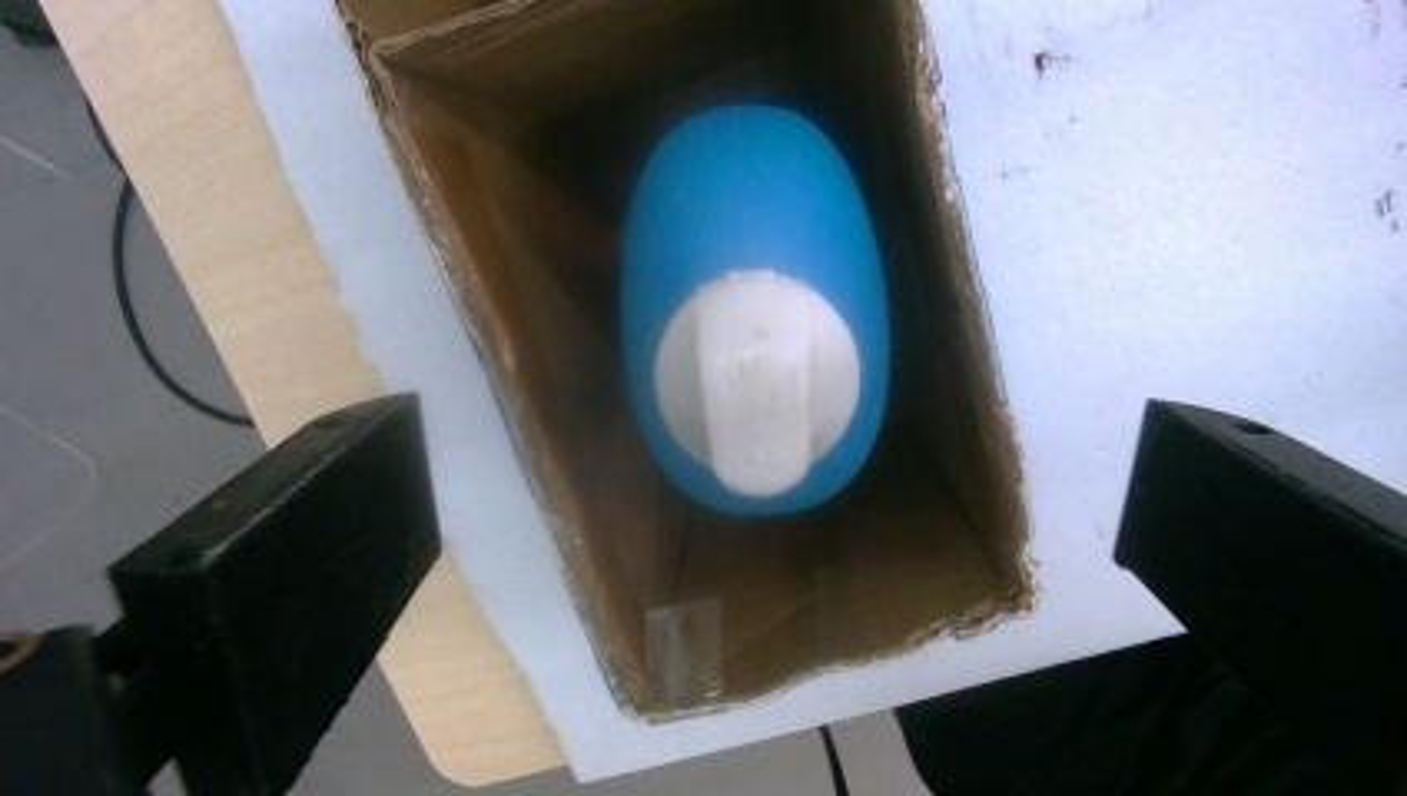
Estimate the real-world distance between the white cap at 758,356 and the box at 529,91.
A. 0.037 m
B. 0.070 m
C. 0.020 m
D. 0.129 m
D.
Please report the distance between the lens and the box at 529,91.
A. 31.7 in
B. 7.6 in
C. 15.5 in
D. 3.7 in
B.
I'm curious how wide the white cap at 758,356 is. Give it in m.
0.031 m
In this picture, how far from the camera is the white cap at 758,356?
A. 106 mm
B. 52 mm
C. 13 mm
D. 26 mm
A.
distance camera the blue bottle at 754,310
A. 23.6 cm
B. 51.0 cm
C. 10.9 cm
C.
